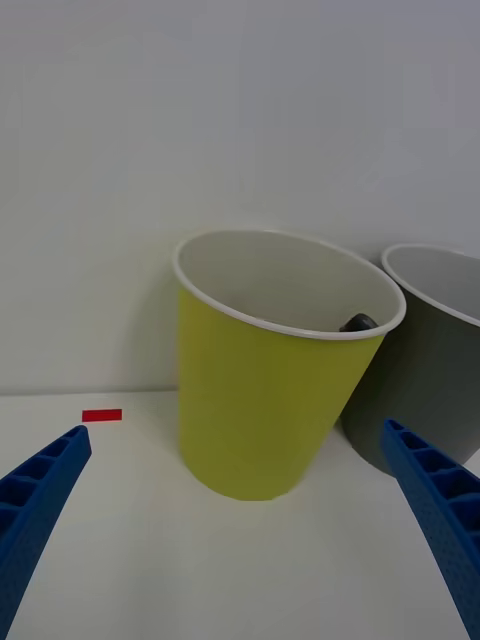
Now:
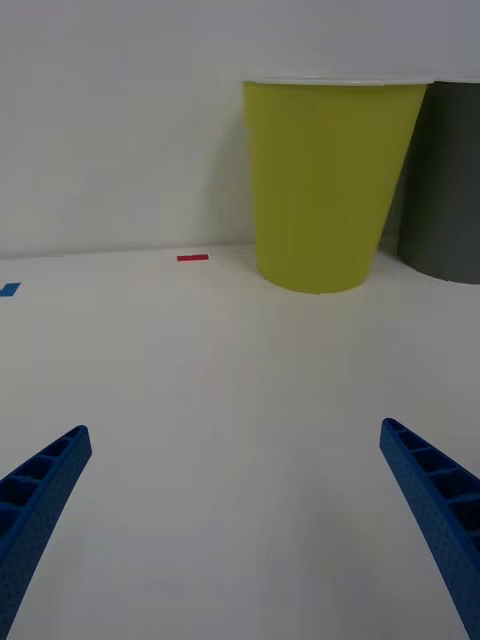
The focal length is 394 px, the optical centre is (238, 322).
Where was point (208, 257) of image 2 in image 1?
[122, 415]
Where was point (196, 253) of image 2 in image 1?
[107, 407]
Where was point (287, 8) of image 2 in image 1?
[244, 164]
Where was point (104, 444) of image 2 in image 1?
out of view
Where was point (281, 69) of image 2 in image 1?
[230, 226]
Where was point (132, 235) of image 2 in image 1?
[25, 379]
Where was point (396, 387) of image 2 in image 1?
out of view
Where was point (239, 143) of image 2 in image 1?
[171, 296]
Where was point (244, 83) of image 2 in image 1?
[178, 276]
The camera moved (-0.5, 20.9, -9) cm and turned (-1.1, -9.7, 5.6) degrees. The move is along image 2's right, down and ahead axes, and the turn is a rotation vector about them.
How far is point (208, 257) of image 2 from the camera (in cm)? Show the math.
In image 1: (122, 415)
Lens distortion: small
Corrected for the turn = (122, 415) rotated by (1.1, 9.7, -5.6) degrees = (201, 411)
Shift in y = 411 - 257 = 154 px
Pixels from centre = 411 - 322 = 89 px
Depth = (focal length · move down - pixels from centre · move ahead) / shift = (394 · 20.9 - 89 · (-9)) / 154 = (8234.6 - (-801)) / 154 = 9035.6 / 154 = 58.7 cm
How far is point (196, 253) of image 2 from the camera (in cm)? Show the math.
In image 1: (107, 407)
Lens distortion: small
Corrected for the turn = (107, 407) rotated by (1.1, 9.7, -5.6) degrees = (186, 405)
Shift in y = 405 - 253 = 152 px
Pixels from centre = 405 - 322 = 83 px
Depth = (focal length · move down - pixels from centre · move ahead) / shift = (394 · 20.9 - 83 · (-9)) / 152 = (8234.6 - (-747)) / 152 = 8981.6 / 152 = 59.1 cm
